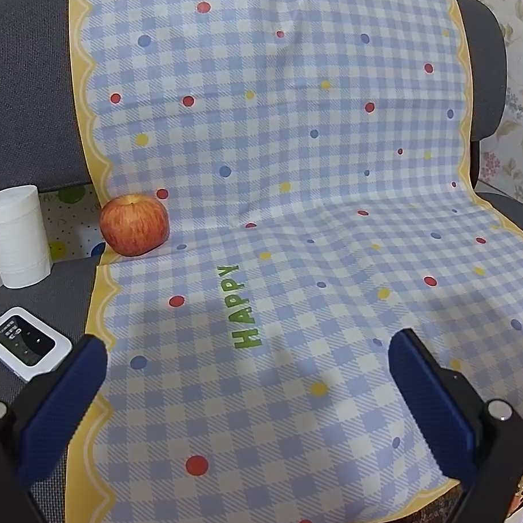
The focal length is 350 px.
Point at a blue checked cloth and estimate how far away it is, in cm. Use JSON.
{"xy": [305, 221], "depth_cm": 45.6}
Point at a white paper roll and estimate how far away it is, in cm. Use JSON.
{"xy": [15, 237], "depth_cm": 32.8}
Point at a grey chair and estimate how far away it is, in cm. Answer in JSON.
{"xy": [14, 96], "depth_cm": 31.9}
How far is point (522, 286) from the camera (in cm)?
32.2
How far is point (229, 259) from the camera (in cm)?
38.2
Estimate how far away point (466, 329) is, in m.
0.277
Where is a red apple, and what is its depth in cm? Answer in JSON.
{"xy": [134, 224], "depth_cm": 37.7}
